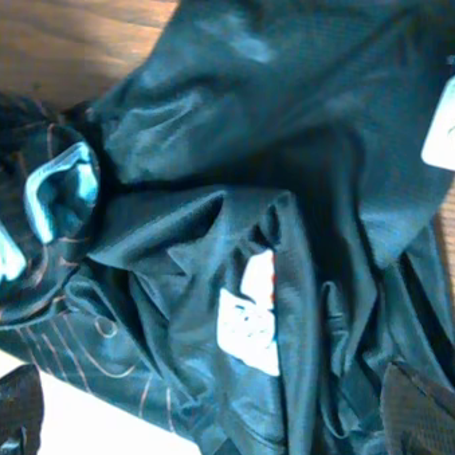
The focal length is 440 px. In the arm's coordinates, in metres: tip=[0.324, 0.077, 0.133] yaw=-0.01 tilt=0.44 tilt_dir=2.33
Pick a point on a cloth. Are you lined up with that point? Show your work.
Cloth: at (223, 294)
Where the gripper would land: (284, 293)
Offset right in the picture ≈ -0.029 m
Offset up in the picture ≈ -0.002 m
Picture right, in the arm's axes = (cos(yaw), sin(yaw)) = (cos(-0.01), sin(-0.01)) = (1.000, -0.010)
Picture up, in the arm's axes = (-sin(yaw), cos(yaw)) = (0.010, 1.000)
Move = offset right * picture right + offset up * picture up = -0.029 * (1.000, -0.010) + (-0.002) * (0.010, 1.000) = (-0.029, -0.002) m
Target = tip + move = (0.324, 0.077) + (-0.029, -0.002) = (0.295, 0.075) m
Distance to move = sqrt((-0.029)^2 + (-0.002)^2) = 0.029 m
Lined up (within 0.02 m)? 0.029 >= 0.02, so no
